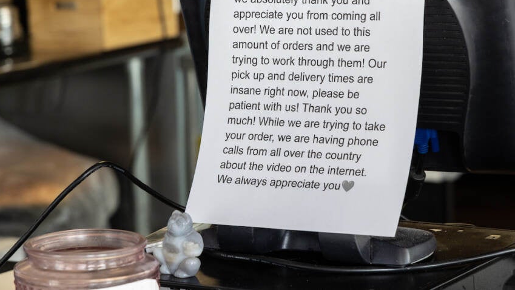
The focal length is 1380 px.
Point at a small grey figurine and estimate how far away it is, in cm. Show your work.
Position in the image: (179, 247)
Endpoints: (178, 276), (182, 212)
Span in pixels = sqrt((182 - 178)^2 + (276 - 212)^2) = 64 px
Physical span ≈ 6.0 cm
Distance = focal length * physical span / span in pixels = 1380 * 6.0 / 64 = 129.4 cm
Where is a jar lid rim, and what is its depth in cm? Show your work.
Position in the image: (80, 242)
Endpoints: (23, 246), (146, 241)
Span in pixels = sqrt((146 - 23)^2 + (246 - 241)^2) = 123 px
Physical span ≈ 10.5 cm
Distance = focal length * physical span / span in pixels = 1380 * 10.5 / 123 = 117.8 cm
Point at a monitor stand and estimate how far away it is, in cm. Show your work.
Position in the image: (335, 242)
Endpoints: (204, 244), (434, 237)
Span in pixels = sqrt((434 - 204)^2 + (244 - 237)^2) = 230 px
Physical span ≈ 22.1 cm
Distance = focal length * physical span / span in pixels = 1380 * 22.1 / 230 = 132.6 cm
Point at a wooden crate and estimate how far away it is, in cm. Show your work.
Position in the image: (99, 20)
Endpoints: (28, 25), (176, 16)
Span in pixels = sqrt((176 - 28)^2 + (25 - 16)^2) = 148 px
Physical span ≈ 31.7 cm
Distance = focal length * physical span / span in pixels = 1380 * 31.7 / 148 = 295.6 cm
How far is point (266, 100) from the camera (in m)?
1.28
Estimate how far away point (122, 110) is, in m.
3.32
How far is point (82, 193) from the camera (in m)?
2.97
